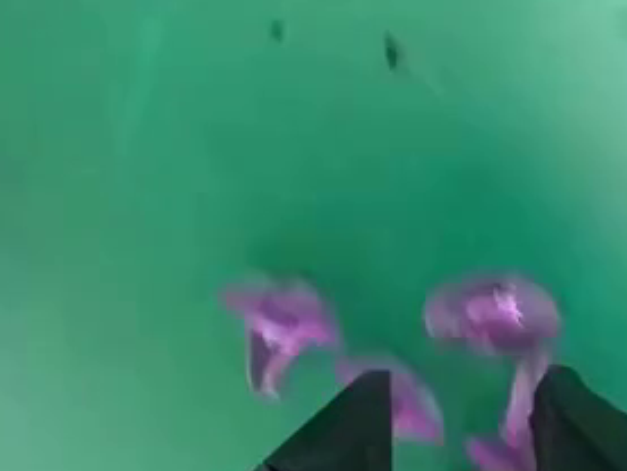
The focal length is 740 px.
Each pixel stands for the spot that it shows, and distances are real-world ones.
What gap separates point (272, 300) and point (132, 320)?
0.03 m

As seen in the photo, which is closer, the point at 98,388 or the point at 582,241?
the point at 582,241

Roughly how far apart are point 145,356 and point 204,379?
0.01m

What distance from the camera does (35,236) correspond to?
15.2 cm

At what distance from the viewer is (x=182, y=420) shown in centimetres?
14.9

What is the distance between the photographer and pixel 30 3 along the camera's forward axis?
0.15m

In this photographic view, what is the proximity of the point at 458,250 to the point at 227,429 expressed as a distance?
0.06 m

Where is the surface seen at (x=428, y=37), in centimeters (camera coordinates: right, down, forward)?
(2.1, -3.5, 12.9)

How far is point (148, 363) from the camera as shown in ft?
0.49

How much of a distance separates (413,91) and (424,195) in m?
0.02

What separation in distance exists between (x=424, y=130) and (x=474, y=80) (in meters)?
0.01

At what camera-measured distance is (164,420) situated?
0.15 meters

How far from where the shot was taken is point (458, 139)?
130 millimetres

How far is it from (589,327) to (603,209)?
0.84 inches

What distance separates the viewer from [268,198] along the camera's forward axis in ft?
0.46

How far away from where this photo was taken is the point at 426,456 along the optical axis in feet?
0.45

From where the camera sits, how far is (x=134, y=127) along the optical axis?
0.473ft

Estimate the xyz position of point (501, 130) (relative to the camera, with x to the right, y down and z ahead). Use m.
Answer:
(0.033, -0.019, 0.128)

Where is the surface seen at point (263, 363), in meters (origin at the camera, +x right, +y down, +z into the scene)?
(-0.009, 0.025, 0.143)
